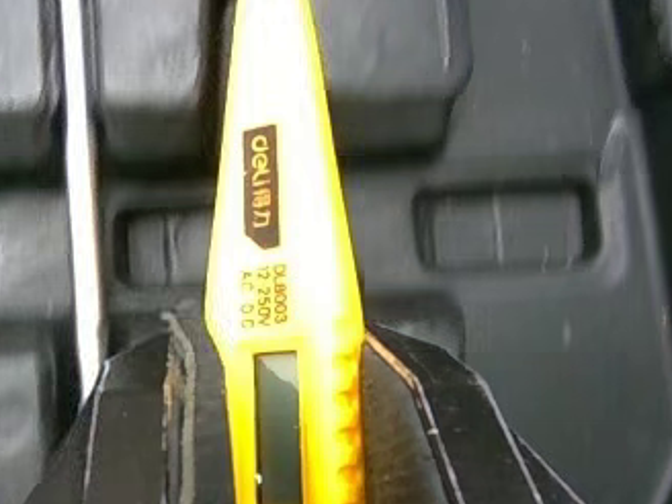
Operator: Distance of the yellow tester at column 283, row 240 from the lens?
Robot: ~96 millimetres
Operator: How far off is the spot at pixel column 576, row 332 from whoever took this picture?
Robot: ~127 millimetres
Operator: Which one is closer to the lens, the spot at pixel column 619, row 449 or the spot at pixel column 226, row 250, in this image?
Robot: the spot at pixel column 226, row 250
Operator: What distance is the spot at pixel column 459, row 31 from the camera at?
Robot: ~112 millimetres
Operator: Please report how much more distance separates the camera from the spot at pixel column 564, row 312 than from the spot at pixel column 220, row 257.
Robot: ~27 millimetres
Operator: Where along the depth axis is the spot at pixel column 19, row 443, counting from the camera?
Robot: ~97 millimetres
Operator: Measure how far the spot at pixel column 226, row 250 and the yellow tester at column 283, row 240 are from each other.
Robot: ~8 millimetres
